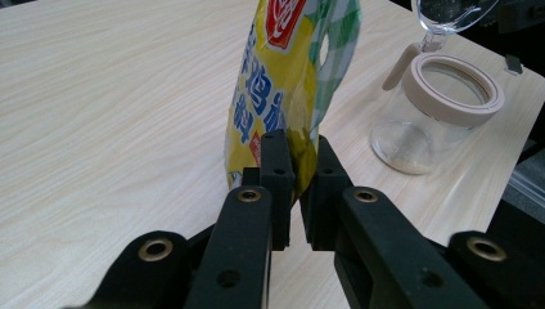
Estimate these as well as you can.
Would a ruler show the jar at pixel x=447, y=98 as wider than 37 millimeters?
yes
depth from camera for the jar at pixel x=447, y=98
0.217 meters
